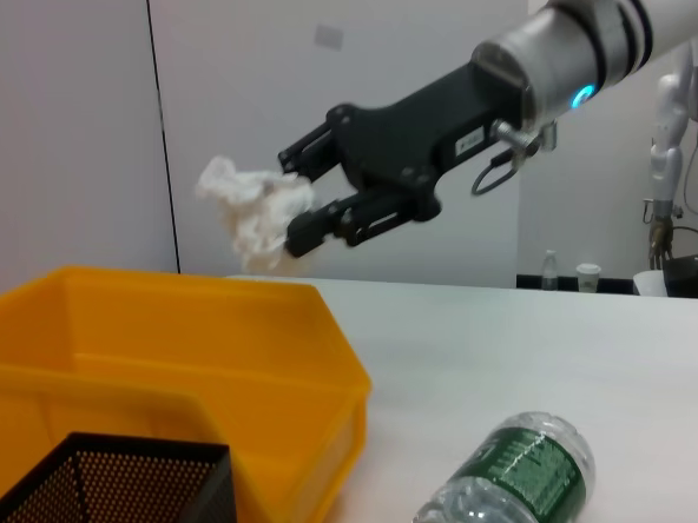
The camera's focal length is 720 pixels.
the depth at the surface at [158, 277]?
458 mm
Give the 3D distance separating the surface at [533, 404] and the surface at [572, 272].
2471 mm
Taking depth into account, what's the distance between the surface at [26, 412] and the surface at [33, 94]?
314 mm
Estimate the distance between the camera and the surface at [572, 272].
2876 mm
What's the depth to the surface at [533, 404]?
524 mm
So how far away from us is the surface at [33, 94] in this picture?
567 mm
Is the surface at [456, 489] more distant from the camera than 510 mm? True or false?
false
What's the distance from my viewpoint to the surface at [26, 412]?
347 mm
